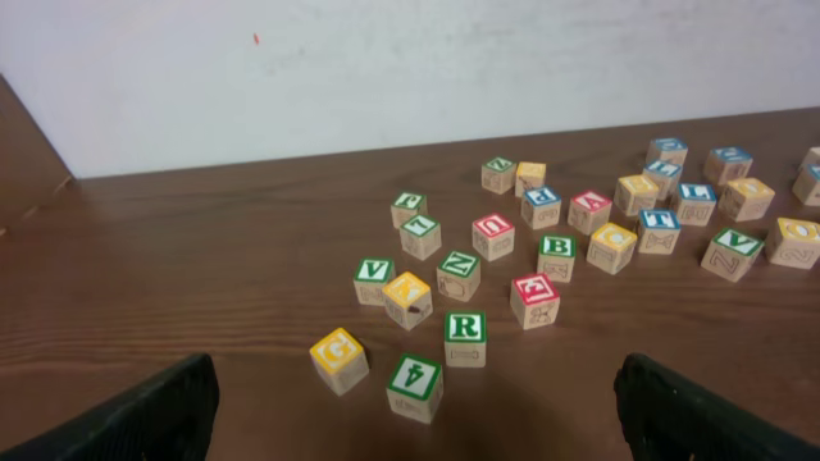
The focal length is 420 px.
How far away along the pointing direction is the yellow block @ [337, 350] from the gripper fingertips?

6.5 inches.

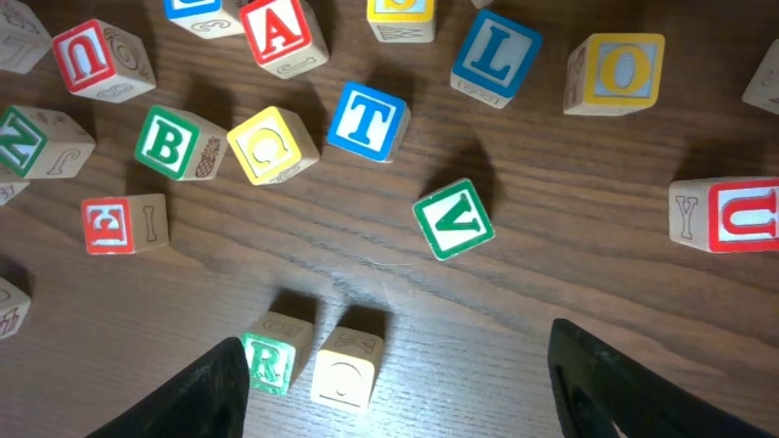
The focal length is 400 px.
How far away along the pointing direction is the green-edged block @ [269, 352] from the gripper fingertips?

3.4 inches.

